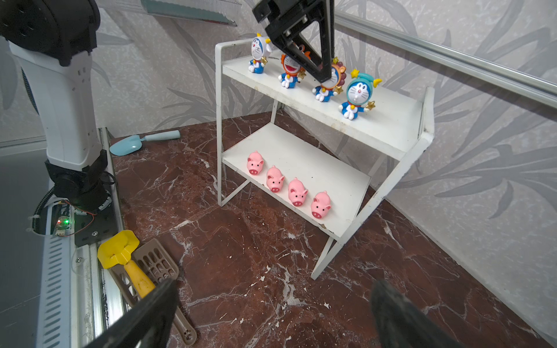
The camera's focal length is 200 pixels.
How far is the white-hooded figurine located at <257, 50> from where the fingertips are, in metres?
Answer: roughly 0.283 meters
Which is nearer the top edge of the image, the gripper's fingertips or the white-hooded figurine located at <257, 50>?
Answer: the white-hooded figurine located at <257, 50>
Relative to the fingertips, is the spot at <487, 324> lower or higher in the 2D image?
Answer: lower
